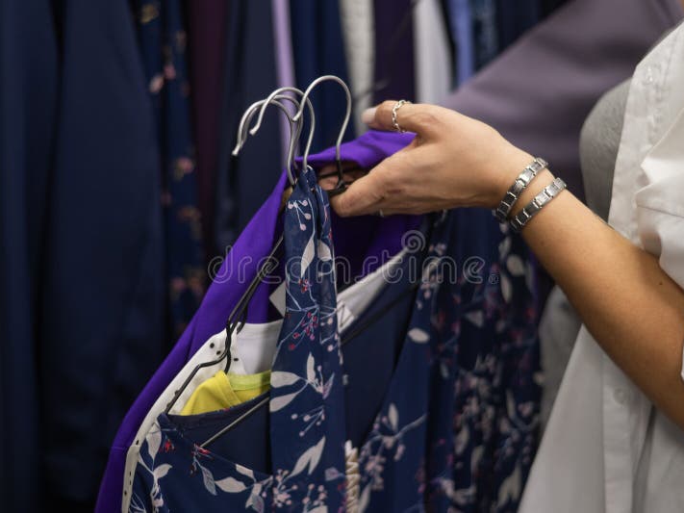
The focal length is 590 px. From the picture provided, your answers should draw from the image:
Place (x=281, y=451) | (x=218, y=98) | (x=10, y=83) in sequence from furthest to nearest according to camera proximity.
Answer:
(x=218, y=98) → (x=10, y=83) → (x=281, y=451)

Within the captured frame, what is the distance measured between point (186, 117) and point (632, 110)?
52cm

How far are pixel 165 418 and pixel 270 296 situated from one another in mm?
139

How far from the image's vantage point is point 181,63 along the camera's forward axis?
29.8 inches

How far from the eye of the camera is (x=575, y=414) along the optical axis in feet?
1.99

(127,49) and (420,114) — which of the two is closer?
(420,114)

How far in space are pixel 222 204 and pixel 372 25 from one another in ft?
1.15

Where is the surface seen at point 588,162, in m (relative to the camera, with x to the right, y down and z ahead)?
(0.27, -0.10, 0.65)

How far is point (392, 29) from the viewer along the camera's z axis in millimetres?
865

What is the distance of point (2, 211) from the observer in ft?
2.14

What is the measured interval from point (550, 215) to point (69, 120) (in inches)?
21.5

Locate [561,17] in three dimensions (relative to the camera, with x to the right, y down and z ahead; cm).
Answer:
(31, -34, 84)

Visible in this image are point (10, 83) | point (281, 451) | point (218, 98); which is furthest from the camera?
point (218, 98)

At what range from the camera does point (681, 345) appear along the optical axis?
1.55 feet

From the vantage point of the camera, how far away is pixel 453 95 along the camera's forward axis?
2.68 feet

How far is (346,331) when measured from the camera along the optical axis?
0.56 meters

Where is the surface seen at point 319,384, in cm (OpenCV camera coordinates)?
(-2, 11, 51)

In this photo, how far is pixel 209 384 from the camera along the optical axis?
1.60 ft

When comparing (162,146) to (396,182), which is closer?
(396,182)

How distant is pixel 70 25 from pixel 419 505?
0.65m

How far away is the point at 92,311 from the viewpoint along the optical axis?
734mm

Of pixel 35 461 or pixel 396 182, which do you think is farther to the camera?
pixel 35 461

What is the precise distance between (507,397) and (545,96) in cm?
42
